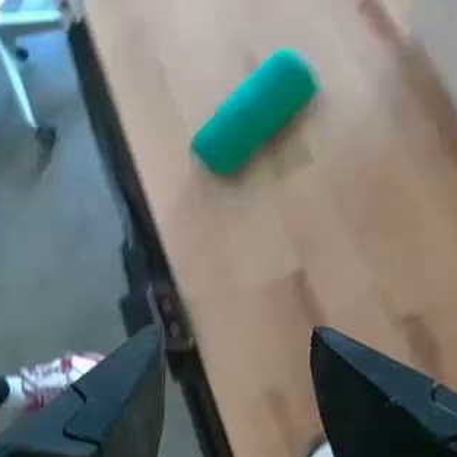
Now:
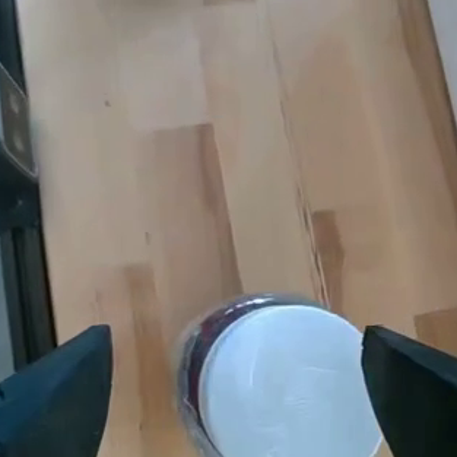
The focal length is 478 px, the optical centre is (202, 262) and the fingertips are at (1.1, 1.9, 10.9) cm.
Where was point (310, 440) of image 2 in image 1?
out of view
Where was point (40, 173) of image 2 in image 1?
[194, 338]
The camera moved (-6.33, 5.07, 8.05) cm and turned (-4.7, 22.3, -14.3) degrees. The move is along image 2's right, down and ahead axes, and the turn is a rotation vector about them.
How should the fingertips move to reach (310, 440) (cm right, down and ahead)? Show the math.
Match in image 1: out of view, so can't triangulate
Depth ~ 12.8 cm
Right of the camera = (x - centre x) * depth / focal length = (310 - 202) * 12.8 / 478 = 2.9 cm
Down from the camera = (y - centre y) * depth / focal length = (440 - 262) * 12.8 / 478 = 4.8 cm
From the fingertips = (right, down, depth) - fingertips = (2.9, 4.8, 12.8) - (1.1, 1.9, 10.9) = (1.8, 2.9, 1.9) cm
If I closed now, would that point be between the fingertips? no
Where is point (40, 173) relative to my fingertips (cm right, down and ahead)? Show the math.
Match in image 1: (194, 338)
Lens distortion: small
With the camera's turn undone = (194, 338) rotated by (4.7, -22.3, 14.3) degrees = (-16, 274)
Parallax in y = 274 - 173 = 101 px
Pixels from centre = 274 - 262 = 12 px
Depth = (focal length * move down - pixels from centre * move ahead) / parallax = (478 * 5.07 - 12 * 8.05) / 101 = (2423.46 - 96.6) / 101 = 2326.86 / 101 = 23.0 cm
Right of the camera = (x - centre x) * depth / focal length = (40 - 202) * 23.0 / 478 = -7.8 cm
Down from the camera = (y - centre y) * depth / focal length = (173 - 262) * 23.0 / 478 = -4.3 cm
From the fingertips = (right, down, depth) - fingertips = (-7.8, -4.3, 23.0) - (1.1, 1.9, 10.9) = (-8.9, -6.2, 12.1) cm
If I closed now, would that point be between the fingertips? no
